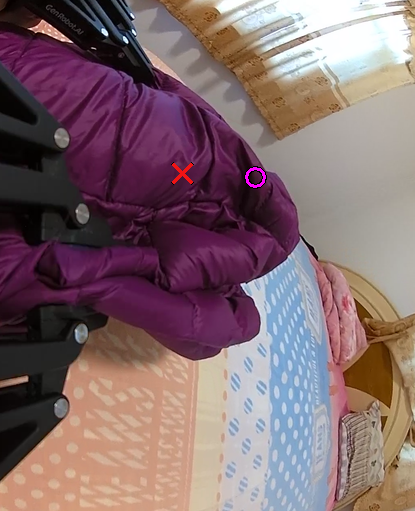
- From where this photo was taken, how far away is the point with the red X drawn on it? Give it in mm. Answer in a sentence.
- Along the camera's viewing axis, the point with the red X drawn on it is 122 mm out.
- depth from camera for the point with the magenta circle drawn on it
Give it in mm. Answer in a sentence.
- The camera sees the point with the magenta circle drawn on it at a depth of 151 mm.
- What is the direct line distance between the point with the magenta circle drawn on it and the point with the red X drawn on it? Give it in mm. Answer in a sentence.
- The real-world distance between the point with the magenta circle drawn on it and the point with the red X drawn on it is approximately 53 mm.
